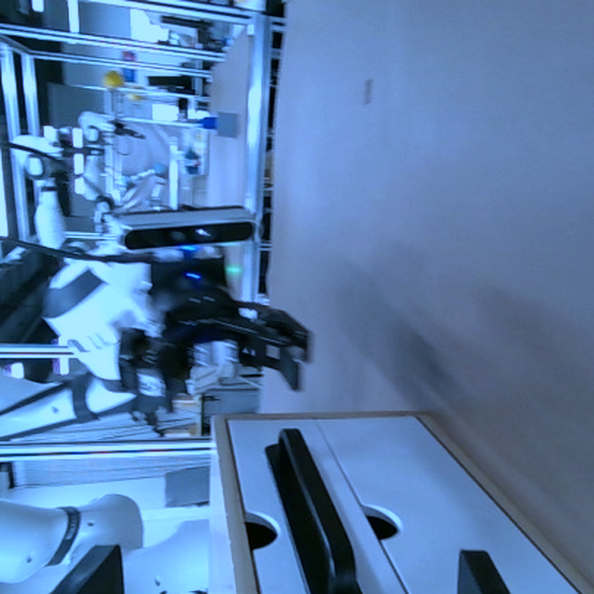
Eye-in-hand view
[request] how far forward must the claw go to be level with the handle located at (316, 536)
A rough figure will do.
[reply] 148 mm
